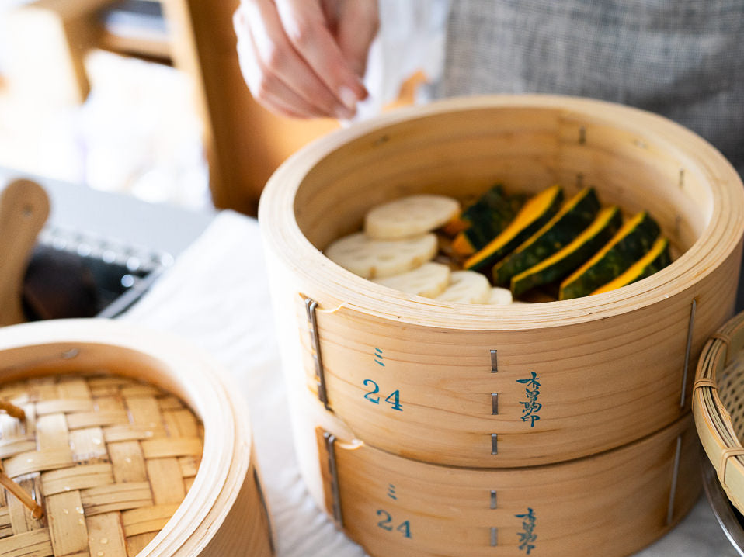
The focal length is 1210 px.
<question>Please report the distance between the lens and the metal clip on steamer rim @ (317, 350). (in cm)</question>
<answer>57.1 centimetres</answer>
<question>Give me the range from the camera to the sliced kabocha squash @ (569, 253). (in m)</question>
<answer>0.648 metres</answer>
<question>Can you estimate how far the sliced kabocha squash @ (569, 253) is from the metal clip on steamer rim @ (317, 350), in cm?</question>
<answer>15.6 centimetres</answer>
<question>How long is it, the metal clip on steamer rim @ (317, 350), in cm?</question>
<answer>5.3 centimetres</answer>
